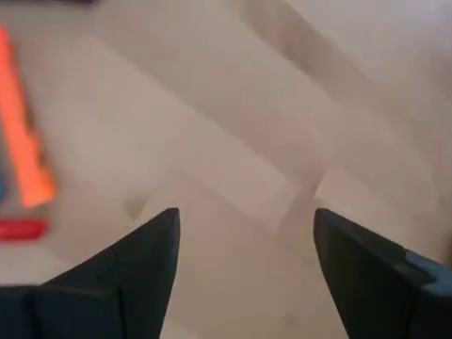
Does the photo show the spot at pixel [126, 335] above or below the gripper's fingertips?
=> Below.
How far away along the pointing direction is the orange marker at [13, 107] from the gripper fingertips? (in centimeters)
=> 9.9 centimeters.
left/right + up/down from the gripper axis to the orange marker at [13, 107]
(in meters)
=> Left: 0.146 meters and up: 0.023 meters.
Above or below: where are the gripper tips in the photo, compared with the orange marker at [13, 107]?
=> Below.
